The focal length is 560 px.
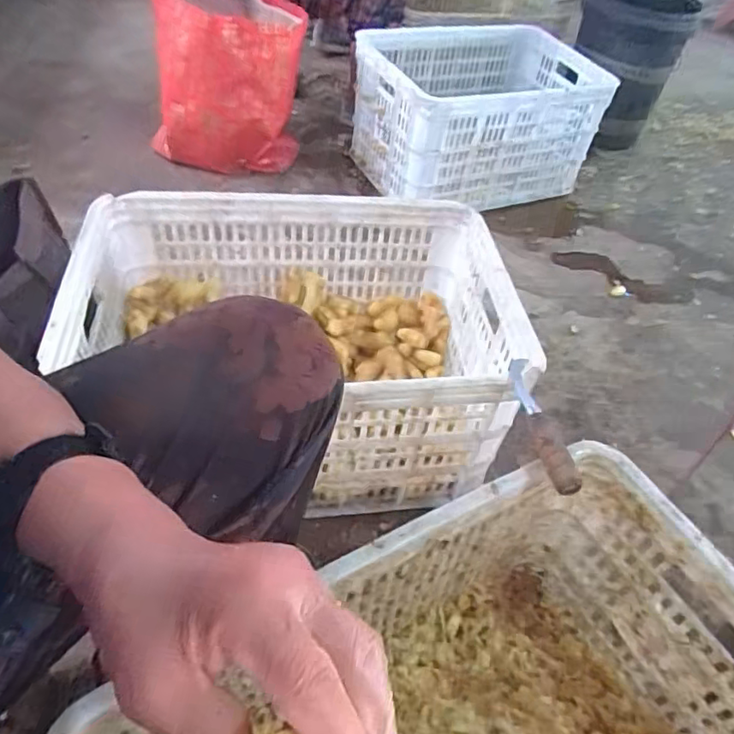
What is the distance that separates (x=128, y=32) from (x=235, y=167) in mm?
622

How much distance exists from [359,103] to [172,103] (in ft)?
1.293

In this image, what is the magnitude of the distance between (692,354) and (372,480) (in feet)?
2.364

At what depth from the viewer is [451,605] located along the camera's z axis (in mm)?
660

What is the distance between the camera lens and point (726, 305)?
1140mm

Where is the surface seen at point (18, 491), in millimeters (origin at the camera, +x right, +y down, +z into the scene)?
(-172, 62, 291)

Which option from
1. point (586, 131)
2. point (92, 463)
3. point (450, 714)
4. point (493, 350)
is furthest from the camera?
point (586, 131)

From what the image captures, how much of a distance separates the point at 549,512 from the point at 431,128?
792mm

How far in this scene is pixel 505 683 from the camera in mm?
602

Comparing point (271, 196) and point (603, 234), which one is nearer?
point (271, 196)

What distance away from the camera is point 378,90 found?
1.164m

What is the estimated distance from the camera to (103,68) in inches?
56.38

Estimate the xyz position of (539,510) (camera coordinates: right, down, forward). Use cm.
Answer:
(18.9, 15.6, 59.8)

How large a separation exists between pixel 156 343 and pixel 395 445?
1.167ft

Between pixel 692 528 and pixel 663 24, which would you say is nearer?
pixel 692 528

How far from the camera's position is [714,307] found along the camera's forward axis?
1139mm

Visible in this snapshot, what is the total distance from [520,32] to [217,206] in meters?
0.948

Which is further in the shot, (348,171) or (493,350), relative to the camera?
(348,171)

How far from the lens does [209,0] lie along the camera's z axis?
1.130 meters

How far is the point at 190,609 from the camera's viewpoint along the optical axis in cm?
22.1

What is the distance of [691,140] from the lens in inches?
62.53

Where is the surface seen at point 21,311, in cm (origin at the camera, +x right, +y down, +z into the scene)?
(-36.5, -5.9, 62.3)

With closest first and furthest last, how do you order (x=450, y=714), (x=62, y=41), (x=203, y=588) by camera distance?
(x=203, y=588) < (x=450, y=714) < (x=62, y=41)
